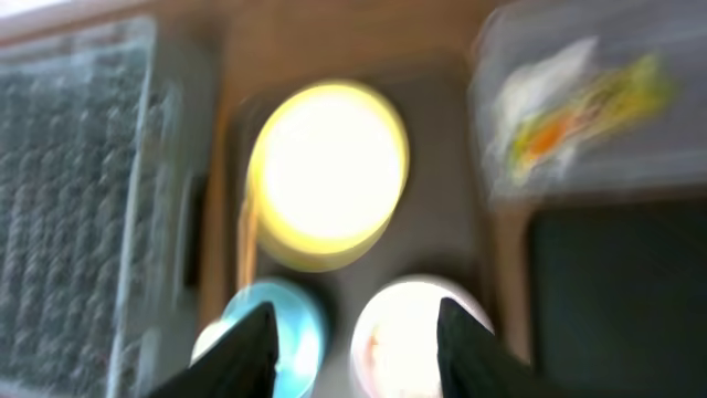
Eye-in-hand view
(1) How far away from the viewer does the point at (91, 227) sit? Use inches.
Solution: 20.2 inches
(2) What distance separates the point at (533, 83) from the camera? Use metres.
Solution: 0.316 metres
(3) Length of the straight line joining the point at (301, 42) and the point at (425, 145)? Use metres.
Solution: 0.213 metres
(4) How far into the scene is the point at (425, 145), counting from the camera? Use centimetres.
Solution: 37.5 centimetres
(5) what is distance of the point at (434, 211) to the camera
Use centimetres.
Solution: 36.4 centimetres
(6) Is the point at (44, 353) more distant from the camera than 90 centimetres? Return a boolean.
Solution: false
